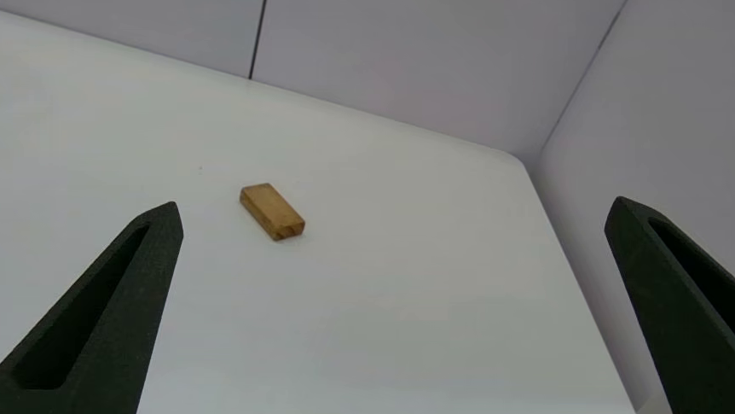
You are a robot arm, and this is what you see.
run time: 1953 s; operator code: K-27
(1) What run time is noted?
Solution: 1953 s
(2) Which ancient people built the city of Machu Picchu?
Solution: The Inca built Machu Picchu.
(3) how far away is the point at x=272, y=212 from the camera in this shot
(in cm)
Solution: 46.1 cm
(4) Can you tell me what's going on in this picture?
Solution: A small brown block lies on a plain white surface bordered by pale panels, seen between two dark gripper fingers.
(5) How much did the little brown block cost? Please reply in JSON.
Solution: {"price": null, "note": "can't tell from the photo"}
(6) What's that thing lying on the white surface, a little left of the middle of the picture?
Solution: A small brown wooden block
